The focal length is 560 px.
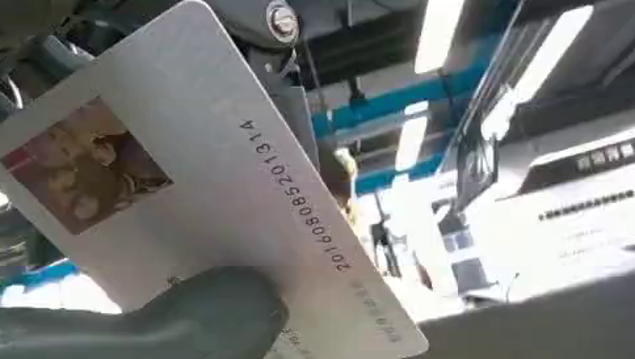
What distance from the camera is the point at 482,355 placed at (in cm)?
32.1

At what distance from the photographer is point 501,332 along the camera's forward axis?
32.2 centimetres

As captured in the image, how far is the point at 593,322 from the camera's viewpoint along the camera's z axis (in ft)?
1.054

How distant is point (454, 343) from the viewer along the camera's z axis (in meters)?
0.322

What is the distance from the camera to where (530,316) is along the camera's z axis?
323mm

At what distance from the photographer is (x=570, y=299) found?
12.73 inches

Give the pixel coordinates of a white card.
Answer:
(204,190)
